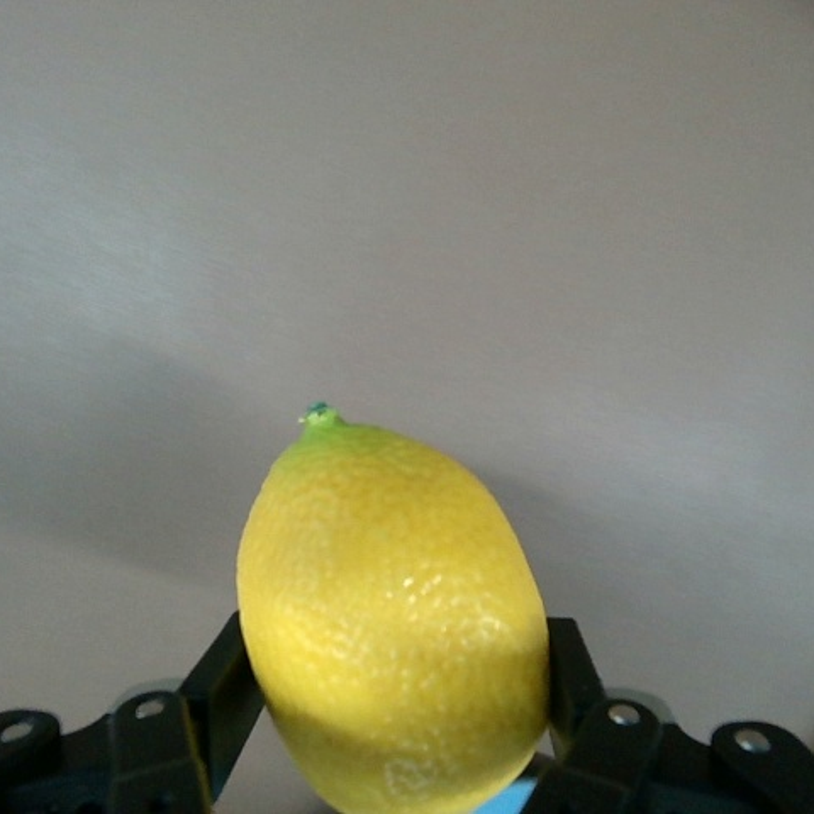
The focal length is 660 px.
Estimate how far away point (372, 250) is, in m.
0.263
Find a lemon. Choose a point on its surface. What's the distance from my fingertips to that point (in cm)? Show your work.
Where the fingertips would meet: at (404, 662), depth ~ 16.4 cm
Lemon: at (394, 618), depth ~ 11.7 cm
Ahead = object depth - fingertip depth = 11.7 - 16.4 = -4.7 cm
Right of the fingertips ~ 0.1 cm
Down from the fingertips ~ -2.6 cm
Distance = sqrt(ahead**2 + right**2 + down**2) = sqrt((-4.7)**2 + 0.1**2 + (-2.6)**2) = 5.4 cm
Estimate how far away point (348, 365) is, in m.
0.264
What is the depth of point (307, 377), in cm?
26.1
